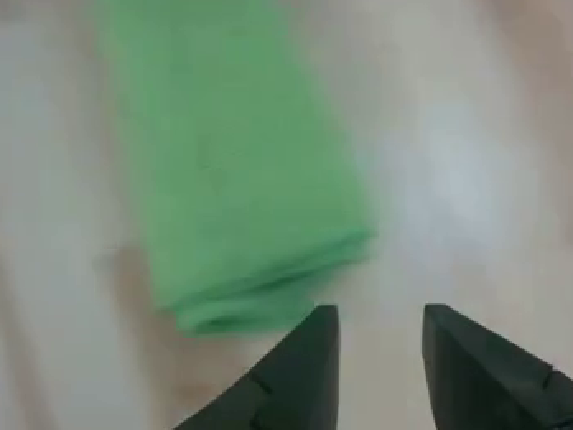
Question: At what distance from the camera does pixel (155, 252) appear? Roughly is fine.
Answer: Around 20 centimeters

Question: Give the depth of pixel (384, 381) relative to the camera. Roughly is fine.
Answer: Around 19 centimeters

Question: What's the length of the vector from pixel (246, 2) to pixel (264, 70)? Roughly is fine.
Answer: Around 3 centimeters

